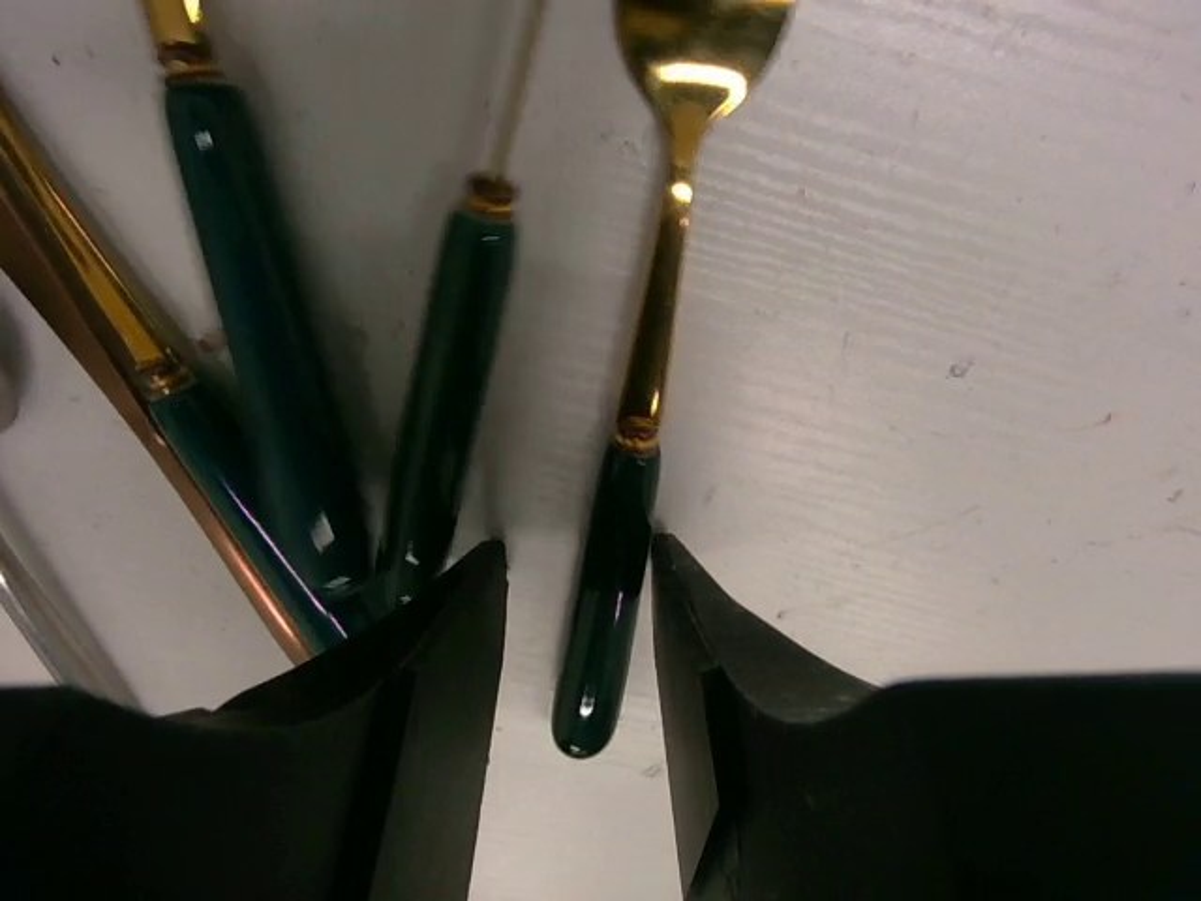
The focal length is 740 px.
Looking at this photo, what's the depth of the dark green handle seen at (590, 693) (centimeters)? About 15.9 cm from the camera.
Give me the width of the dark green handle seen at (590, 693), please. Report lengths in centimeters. That'd be about 1.3 cm.
